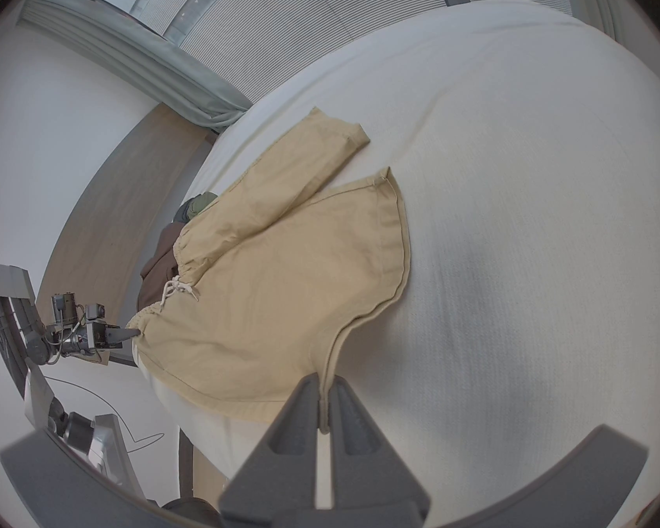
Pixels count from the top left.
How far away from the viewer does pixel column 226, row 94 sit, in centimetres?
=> From the viewpoint of this photo, pixel column 226, row 94 is 91.0 centimeters away.
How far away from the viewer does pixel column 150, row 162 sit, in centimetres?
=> From the viewpoint of this photo, pixel column 150, row 162 is 77.9 centimeters away.
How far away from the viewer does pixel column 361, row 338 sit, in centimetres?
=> From the viewpoint of this photo, pixel column 361, row 338 is 15.2 centimeters away.
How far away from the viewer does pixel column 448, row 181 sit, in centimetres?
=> From the viewpoint of this photo, pixel column 448, row 181 is 16.0 centimeters away.
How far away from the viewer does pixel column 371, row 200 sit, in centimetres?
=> From the viewpoint of this photo, pixel column 371, row 200 is 20.1 centimeters away.
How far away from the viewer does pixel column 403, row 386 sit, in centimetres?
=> From the viewpoint of this photo, pixel column 403, row 386 is 12.1 centimeters away.
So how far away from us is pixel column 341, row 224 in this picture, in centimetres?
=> The distance between the camera and pixel column 341, row 224 comes out to 20.4 centimeters.
